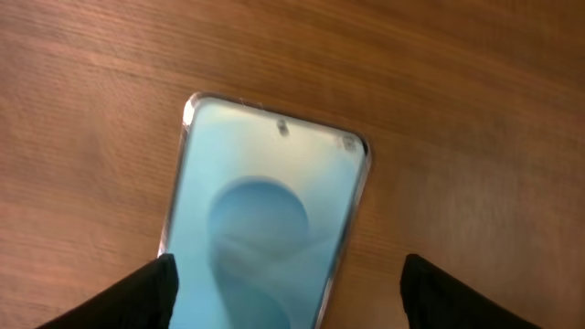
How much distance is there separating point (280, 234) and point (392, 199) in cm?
5.1

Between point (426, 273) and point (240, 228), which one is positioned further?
point (240, 228)

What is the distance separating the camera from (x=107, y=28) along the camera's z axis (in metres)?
0.109

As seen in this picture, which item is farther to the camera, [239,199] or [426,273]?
[239,199]

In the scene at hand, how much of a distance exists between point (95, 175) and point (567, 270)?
8.61 inches

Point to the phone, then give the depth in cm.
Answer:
(265, 210), 12.6 cm

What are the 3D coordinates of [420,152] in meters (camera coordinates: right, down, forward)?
(0.054, -0.006, 0.126)

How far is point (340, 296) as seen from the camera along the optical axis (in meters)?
0.135

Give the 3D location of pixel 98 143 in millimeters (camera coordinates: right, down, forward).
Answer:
(-77, -8, 116)

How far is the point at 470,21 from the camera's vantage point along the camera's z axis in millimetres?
118

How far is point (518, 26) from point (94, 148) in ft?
0.585

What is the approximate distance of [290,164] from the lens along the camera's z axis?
0.404ft

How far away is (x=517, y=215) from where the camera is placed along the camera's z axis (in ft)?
0.444

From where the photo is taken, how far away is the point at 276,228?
0.418 ft

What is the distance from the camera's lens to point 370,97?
0.396 feet

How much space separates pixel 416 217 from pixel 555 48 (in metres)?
0.091

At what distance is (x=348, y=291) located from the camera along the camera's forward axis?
0.135 m

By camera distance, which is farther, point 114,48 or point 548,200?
point 548,200
